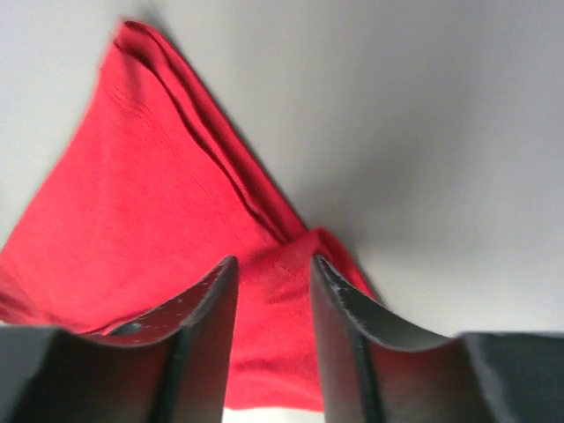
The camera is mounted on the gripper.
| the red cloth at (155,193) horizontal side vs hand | left |
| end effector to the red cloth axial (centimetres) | 6 |
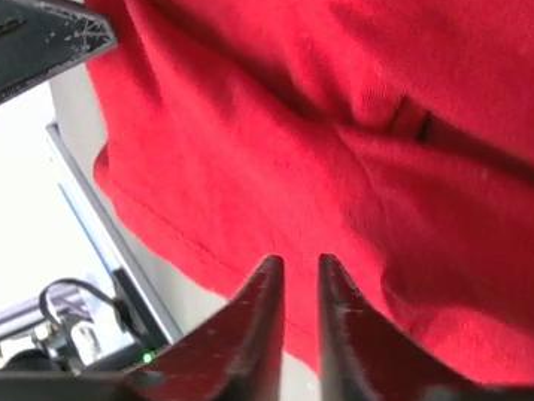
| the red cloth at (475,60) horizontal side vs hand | right |
